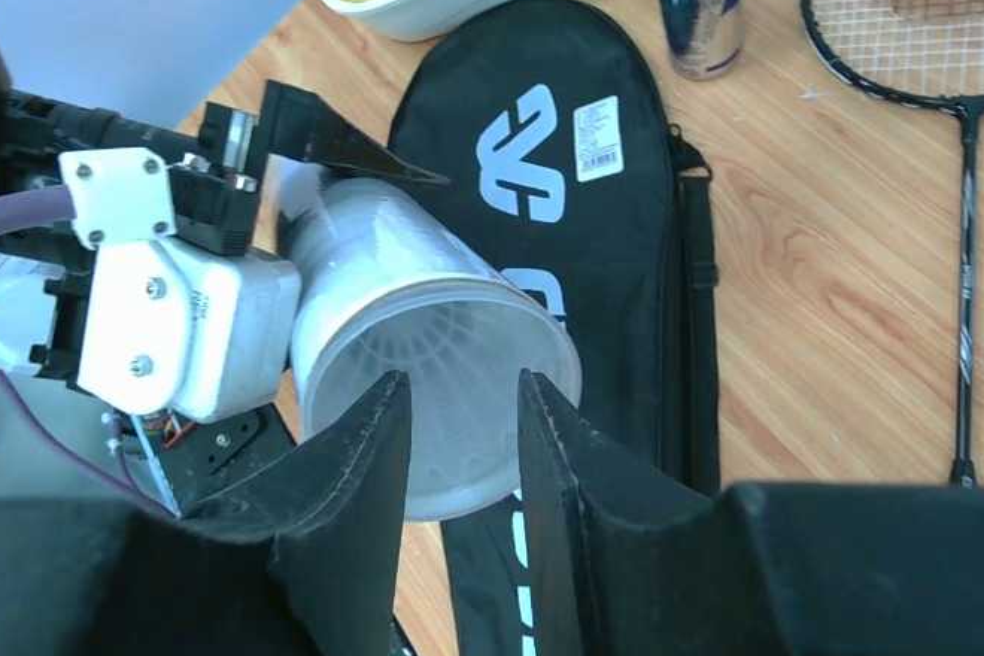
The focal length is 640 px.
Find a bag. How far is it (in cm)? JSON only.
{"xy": [530, 115], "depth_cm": 49.6}
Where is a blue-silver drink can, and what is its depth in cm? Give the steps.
Pixel: (705, 0)
Edges: (662, 16), (741, 14)
Size in the image = sqrt((741 - 662)**2 + (16 - 14)**2) = 79 px
Actual size ~ 4.8 cm
Depth = focal length * actual size / size in the image = 640 * 4.8 / 79 = 38.9 cm
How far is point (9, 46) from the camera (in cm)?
58.6
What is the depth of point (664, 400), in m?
0.398
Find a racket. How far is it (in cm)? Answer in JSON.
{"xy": [960, 33], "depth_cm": 39.9}
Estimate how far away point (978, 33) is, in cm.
39.6
